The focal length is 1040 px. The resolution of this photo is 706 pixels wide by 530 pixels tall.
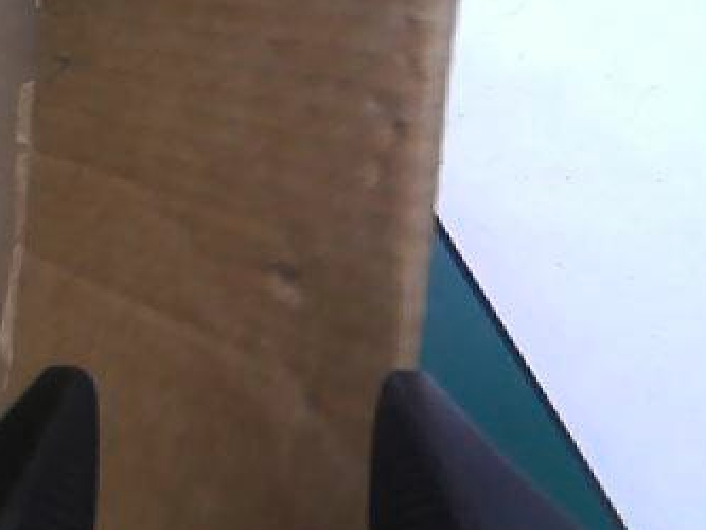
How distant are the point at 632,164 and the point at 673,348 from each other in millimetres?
52

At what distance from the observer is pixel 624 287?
303mm

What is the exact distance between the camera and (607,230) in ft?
0.985

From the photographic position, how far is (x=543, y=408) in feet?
0.995

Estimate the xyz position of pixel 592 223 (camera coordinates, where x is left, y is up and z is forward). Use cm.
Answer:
(-6.5, 1.2, 29.9)

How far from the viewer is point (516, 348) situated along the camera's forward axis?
301mm

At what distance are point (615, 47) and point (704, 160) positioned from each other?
0.040 meters

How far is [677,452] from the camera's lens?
31.1 centimetres

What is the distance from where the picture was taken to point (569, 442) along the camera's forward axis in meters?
0.307

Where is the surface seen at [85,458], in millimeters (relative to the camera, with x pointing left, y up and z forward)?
(28, -20, 110)

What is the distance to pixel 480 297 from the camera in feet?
0.975

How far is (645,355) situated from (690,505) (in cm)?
4.4

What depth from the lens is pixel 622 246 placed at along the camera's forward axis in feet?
0.990

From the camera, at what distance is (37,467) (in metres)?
0.093

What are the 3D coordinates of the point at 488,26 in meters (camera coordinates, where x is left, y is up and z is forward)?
(-0.037, 0.065, 0.287)

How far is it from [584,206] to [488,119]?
3.6 centimetres

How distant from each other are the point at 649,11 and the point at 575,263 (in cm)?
7.2
